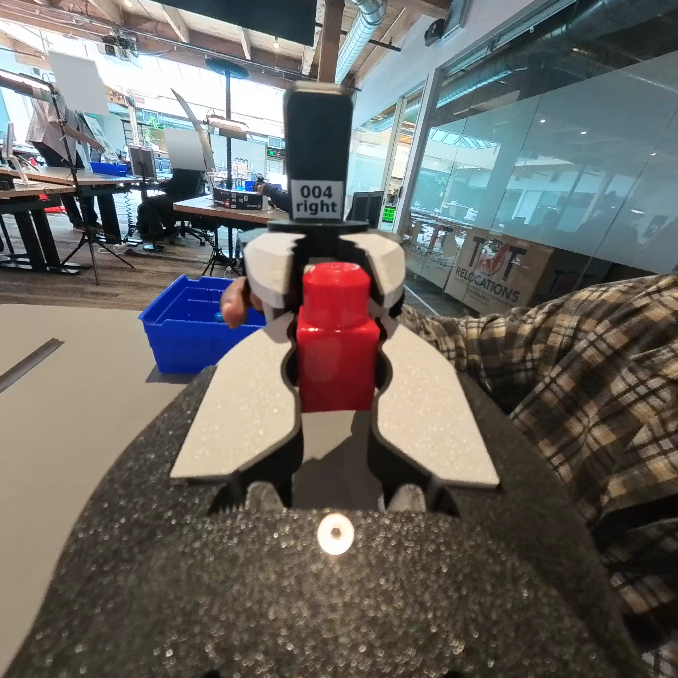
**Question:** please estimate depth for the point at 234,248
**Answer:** ~381.0 cm.

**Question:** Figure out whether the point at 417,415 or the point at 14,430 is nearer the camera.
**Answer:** The point at 417,415.

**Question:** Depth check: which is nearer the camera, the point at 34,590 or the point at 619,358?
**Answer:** The point at 34,590.

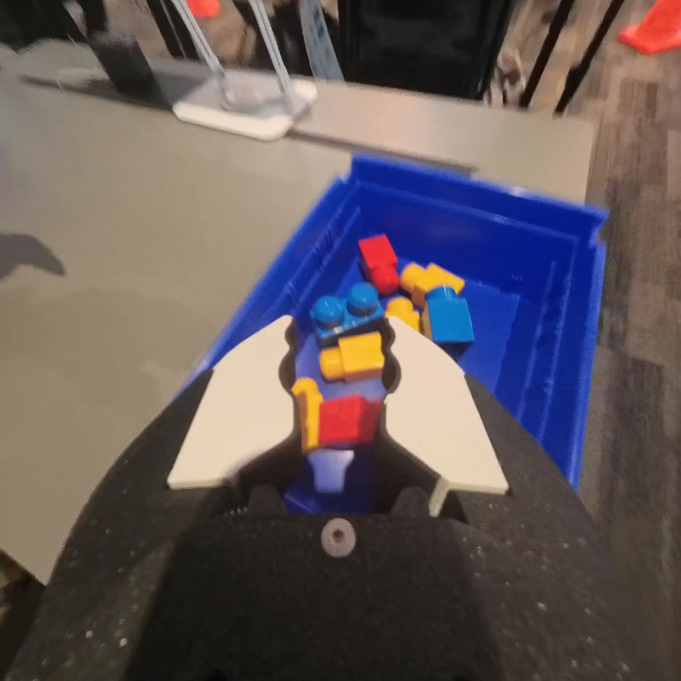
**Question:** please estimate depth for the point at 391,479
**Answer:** ~7.6 cm.

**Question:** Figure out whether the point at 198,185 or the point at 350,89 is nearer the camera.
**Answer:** The point at 198,185.

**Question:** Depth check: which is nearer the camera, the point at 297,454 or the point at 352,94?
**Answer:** The point at 297,454.

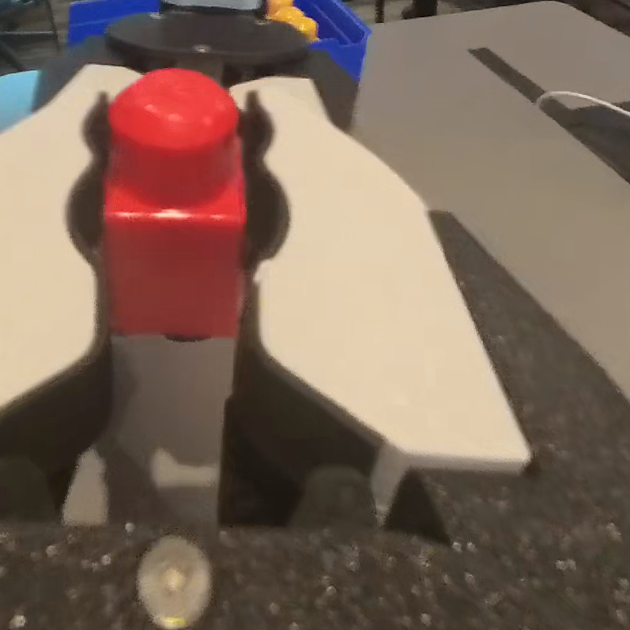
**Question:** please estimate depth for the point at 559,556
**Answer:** ~6.8 cm.

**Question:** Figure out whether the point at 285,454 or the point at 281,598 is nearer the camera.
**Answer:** The point at 281,598.

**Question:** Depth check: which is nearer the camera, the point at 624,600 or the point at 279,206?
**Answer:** The point at 624,600.

